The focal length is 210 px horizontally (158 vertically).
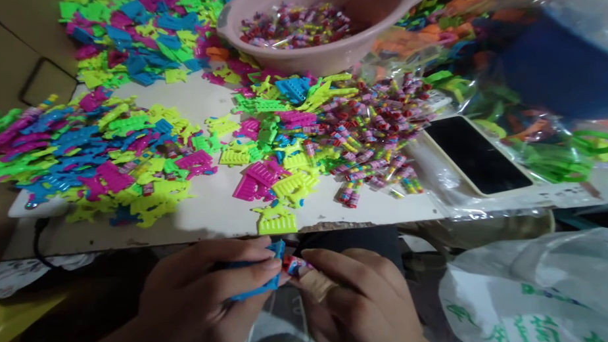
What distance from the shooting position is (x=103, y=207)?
26.7 centimetres

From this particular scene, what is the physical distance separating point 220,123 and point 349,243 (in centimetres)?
38.9

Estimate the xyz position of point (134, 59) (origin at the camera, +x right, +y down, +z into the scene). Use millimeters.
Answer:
(-383, -335, 374)

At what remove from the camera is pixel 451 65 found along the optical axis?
42.2 centimetres

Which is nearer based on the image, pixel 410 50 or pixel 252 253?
pixel 252 253

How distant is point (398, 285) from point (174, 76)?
590 mm

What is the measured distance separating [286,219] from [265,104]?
26.1 centimetres

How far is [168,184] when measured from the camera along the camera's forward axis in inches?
12.14

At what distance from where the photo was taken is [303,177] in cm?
34.5

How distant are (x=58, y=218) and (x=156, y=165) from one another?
0.190 m

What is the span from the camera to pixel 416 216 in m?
0.356

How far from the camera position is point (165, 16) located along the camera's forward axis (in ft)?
1.336

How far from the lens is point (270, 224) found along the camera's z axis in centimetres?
31.5

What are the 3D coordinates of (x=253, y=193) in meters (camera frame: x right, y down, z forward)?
(-0.083, 0.048, 0.329)

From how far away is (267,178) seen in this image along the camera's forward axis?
0.332 metres

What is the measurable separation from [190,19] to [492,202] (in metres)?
0.788

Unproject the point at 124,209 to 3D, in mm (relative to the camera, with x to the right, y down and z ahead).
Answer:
(-283, 82, 293)

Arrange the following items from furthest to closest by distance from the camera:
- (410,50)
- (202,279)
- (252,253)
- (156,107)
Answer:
1. (410,50)
2. (156,107)
3. (252,253)
4. (202,279)

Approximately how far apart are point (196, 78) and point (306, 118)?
1.046 feet

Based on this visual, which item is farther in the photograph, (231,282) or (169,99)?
(169,99)

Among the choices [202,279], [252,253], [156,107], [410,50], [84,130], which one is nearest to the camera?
[202,279]

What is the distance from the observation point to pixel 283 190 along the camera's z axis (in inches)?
13.19
